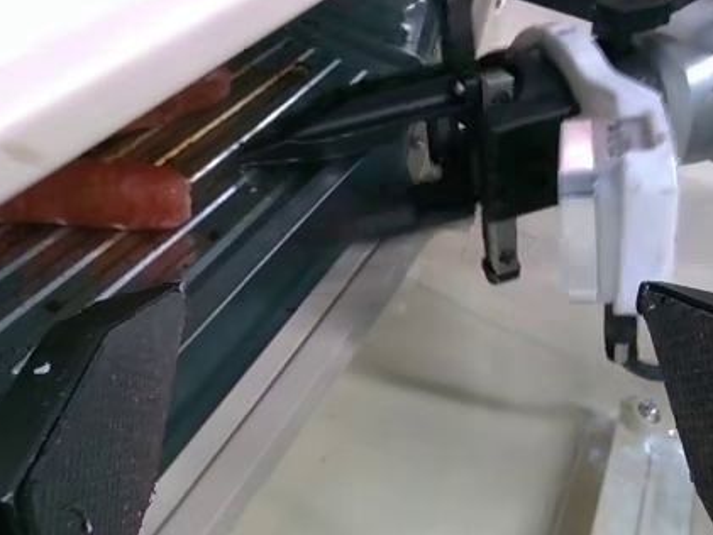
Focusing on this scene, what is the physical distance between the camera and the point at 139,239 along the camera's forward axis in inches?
7.92

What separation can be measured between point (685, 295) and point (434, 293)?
8.97 inches

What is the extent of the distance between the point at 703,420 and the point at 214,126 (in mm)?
179

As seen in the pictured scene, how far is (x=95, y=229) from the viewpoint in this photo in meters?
0.20

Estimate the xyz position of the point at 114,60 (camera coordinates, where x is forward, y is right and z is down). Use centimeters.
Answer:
(9.3, -3.4, -3.0)

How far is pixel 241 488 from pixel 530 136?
0.501ft

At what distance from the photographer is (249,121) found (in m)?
0.23

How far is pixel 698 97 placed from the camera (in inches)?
8.44

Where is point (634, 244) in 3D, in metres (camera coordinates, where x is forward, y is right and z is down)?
(0.163, 0.068, -0.006)

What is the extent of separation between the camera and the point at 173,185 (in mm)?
193

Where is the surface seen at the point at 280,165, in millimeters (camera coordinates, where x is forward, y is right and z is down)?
(222, -25, -34)

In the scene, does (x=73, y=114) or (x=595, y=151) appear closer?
(x=73, y=114)

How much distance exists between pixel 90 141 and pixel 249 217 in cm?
12.0

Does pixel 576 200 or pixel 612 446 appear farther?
pixel 612 446

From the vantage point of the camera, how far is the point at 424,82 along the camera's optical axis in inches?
8.54

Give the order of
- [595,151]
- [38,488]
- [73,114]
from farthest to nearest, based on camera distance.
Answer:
1. [595,151]
2. [73,114]
3. [38,488]

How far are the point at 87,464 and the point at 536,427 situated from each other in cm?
24.0

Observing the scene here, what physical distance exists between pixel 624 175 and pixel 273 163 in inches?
4.34

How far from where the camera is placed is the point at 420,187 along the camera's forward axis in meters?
0.24

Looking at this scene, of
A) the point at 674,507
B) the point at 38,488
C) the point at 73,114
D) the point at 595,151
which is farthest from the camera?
the point at 674,507

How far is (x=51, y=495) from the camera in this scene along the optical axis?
0.206 ft

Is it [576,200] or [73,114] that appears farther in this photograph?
[576,200]

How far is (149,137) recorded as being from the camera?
21.5cm
